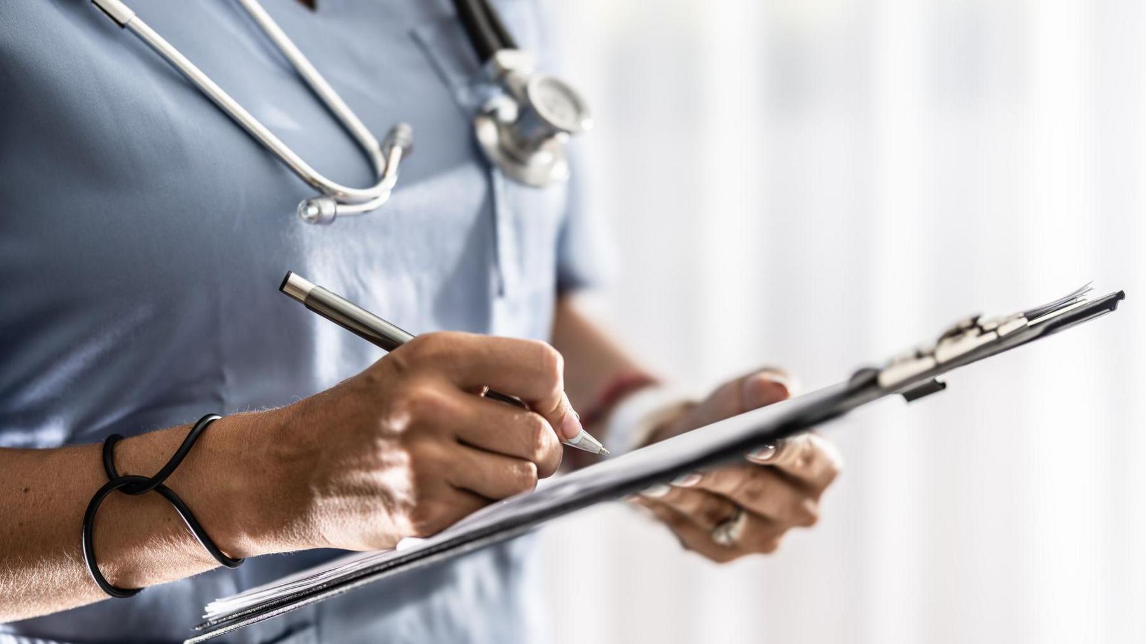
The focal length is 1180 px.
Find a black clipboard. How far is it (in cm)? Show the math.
Position in the image: (701, 445)
Edges: (193, 637), (1121, 293)
Size in the image = sqrt((1121 - 193)**2 + (637 - 293)**2) = 990 px
Actual size ~ 27.1 cm
Distance = focal length * actual size / size in the image = 1180 * 27.1 / 990 = 32.3 cm
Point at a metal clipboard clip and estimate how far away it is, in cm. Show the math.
Position in the image: (964, 344)
Edges: (877, 383), (1090, 287)
Size in the image = sqrt((1090 - 877)**2 + (383 - 287)**2) = 234 px
Actual size ~ 6.5 cm
Distance = focal length * actual size / size in the image = 1180 * 6.5 / 234 = 32.8 cm
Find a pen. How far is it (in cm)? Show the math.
Position in the image: (389, 337)
Edges: (283, 280), (607, 454)
Size in the image = sqrt((607 - 283)**2 + (454 - 280)**2) = 368 px
Actual size ~ 11.7 cm
Distance = focal length * actual size / size in the image = 1180 * 11.7 / 368 = 37.5 cm
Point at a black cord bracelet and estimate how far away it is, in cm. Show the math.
Position in the image: (147, 487)
Edges: (91, 576), (211, 413)
Size in the image = sqrt((211 - 91)**2 + (576 - 413)**2) = 202 px
Actual size ~ 6.5 cm
Distance = focal length * actual size / size in the image = 1180 * 6.5 / 202 = 38.0 cm
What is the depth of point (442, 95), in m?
0.554
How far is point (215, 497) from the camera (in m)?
0.375
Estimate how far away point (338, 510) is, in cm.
35.8
